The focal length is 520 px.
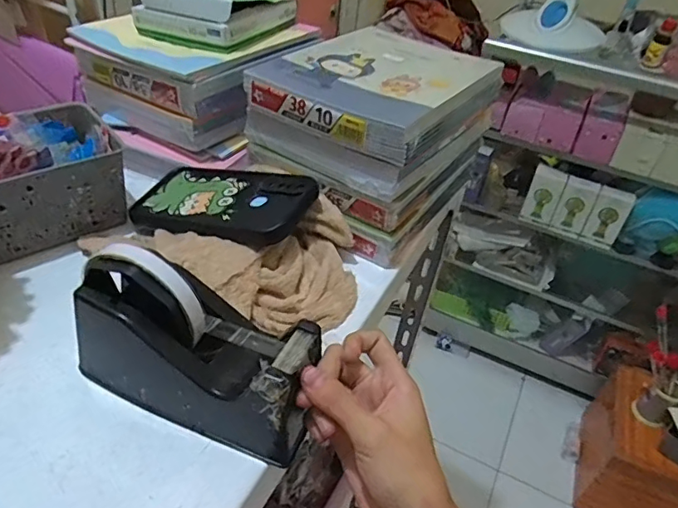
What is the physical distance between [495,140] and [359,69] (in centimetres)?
99.0

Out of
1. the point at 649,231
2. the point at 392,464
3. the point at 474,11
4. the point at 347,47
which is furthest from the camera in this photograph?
the point at 474,11

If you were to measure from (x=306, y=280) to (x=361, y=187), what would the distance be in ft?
0.296

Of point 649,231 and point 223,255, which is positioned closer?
point 223,255

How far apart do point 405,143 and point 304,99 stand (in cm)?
9.4

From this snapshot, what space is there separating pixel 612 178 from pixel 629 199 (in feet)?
0.240

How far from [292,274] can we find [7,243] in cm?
23.0

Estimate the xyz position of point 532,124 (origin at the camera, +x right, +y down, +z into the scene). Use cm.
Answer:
(48.3, -32.5, 130.7)

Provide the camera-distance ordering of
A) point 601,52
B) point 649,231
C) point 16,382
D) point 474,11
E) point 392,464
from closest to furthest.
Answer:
point 392,464
point 16,382
point 601,52
point 649,231
point 474,11

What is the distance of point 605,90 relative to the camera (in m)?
1.309

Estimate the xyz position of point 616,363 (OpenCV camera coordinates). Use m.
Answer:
(0.853, 0.338, 1.605)

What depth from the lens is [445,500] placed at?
10.95 inches

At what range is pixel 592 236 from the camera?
139.9 cm

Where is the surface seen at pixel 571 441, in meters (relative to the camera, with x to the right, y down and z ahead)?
(0.709, 0.572, 1.597)

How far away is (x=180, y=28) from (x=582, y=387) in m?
1.642

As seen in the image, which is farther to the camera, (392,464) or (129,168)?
(129,168)

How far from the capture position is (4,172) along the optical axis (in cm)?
39.0

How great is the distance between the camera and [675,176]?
4.031 ft

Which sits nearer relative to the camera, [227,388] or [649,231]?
[227,388]

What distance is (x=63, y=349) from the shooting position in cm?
36.7

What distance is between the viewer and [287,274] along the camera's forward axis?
1.363ft

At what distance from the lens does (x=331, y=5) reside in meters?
2.013

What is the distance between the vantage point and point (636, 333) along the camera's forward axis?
1.543 m
